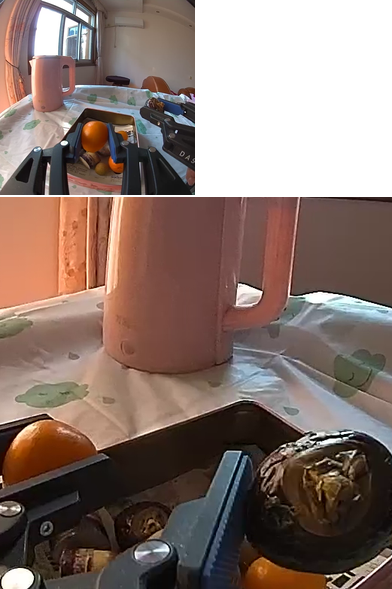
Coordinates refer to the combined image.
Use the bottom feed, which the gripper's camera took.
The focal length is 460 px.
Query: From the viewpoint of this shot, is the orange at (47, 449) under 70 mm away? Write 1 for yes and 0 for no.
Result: 0
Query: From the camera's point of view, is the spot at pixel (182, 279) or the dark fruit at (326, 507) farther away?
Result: The spot at pixel (182, 279).
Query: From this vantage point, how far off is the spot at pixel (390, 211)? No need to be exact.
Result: 137 cm.
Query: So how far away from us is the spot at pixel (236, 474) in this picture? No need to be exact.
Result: 11 cm.
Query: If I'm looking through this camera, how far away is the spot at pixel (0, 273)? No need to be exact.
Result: 101 cm.
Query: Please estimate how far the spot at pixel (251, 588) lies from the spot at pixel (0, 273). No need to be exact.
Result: 102 cm.
